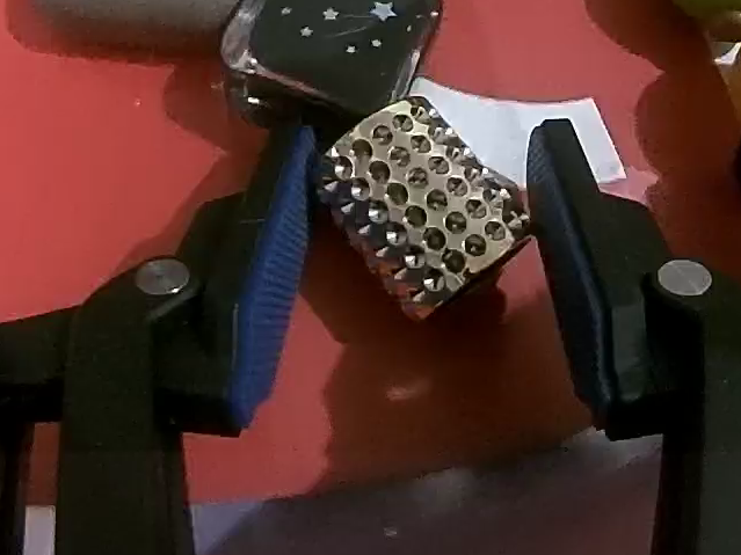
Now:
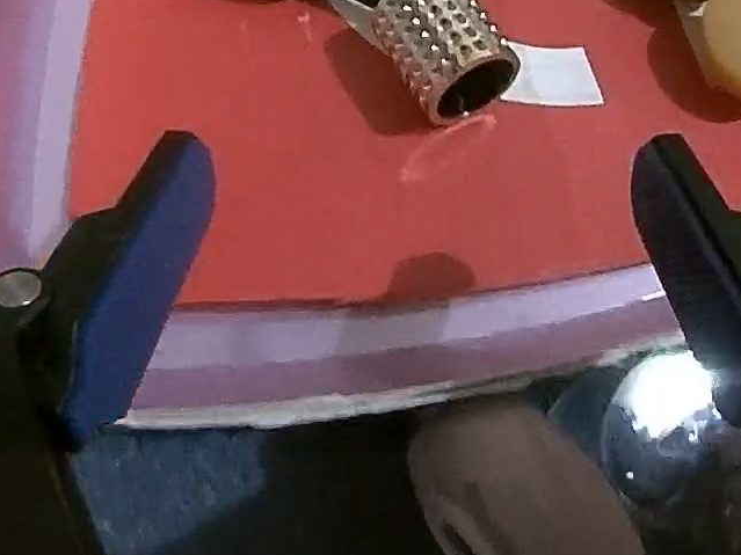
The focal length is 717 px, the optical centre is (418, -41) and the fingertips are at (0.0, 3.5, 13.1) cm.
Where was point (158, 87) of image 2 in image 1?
[33, 193]
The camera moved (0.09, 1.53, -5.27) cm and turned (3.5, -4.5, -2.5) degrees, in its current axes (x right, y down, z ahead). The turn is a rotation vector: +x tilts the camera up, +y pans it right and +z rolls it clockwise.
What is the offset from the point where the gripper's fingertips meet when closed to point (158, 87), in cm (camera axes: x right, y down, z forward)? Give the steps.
Match in image 1: (33, 193)
Lens distortion: too large to triangulate
Depth: about 17.1 cm
Right of the camera: about -6.6 cm
Down from the camera: about 3.3 cm
From the fingertips = (right, down, depth) - fingertips = (-6.6, 3.3, 17.1) - (0.0, 3.5, 13.1) = (-6.6, -0.2, 4.0) cm
If I closed now, would that point be between the fingertips? no
